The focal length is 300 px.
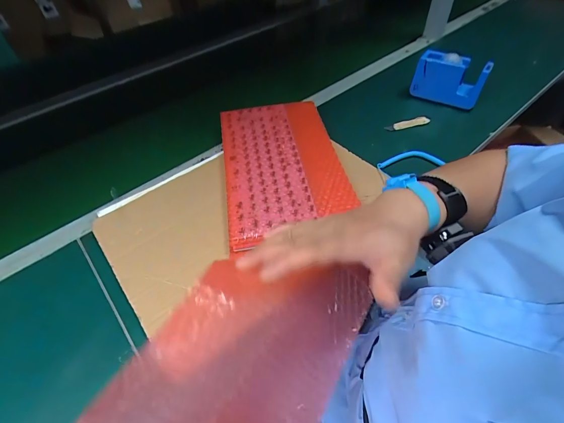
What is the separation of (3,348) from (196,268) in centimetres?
23.3

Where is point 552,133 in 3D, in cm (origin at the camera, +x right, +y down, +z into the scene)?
(131.4, -38.0, 145.8)

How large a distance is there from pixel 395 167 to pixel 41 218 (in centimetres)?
80.3

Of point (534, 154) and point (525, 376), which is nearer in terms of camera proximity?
point (525, 376)

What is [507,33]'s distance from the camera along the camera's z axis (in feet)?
3.40

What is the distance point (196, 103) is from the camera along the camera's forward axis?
110.2cm

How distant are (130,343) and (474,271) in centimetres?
36.0

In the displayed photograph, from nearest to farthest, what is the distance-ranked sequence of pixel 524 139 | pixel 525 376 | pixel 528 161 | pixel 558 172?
pixel 525 376
pixel 558 172
pixel 528 161
pixel 524 139

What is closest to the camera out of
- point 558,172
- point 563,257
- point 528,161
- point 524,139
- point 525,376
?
point 525,376

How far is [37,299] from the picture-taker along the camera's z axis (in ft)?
1.29

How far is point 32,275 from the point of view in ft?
1.36

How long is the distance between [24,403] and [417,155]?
2.051 feet

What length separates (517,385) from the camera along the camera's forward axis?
0.17m

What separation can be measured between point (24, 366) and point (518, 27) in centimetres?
155.9

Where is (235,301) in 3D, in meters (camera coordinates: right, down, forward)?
(-0.034, 0.066, 0.221)

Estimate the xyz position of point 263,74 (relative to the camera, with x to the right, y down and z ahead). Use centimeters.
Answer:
(-6.2, -45.1, 98.6)

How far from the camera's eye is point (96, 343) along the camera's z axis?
0.35 m

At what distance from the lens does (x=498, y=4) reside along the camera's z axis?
1.00m

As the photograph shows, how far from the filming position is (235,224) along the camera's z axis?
411 millimetres

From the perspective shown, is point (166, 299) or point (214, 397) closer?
point (214, 397)

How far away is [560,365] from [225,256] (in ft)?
1.11

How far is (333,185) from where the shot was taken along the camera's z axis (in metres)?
0.46

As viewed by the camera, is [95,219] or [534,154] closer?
[534,154]
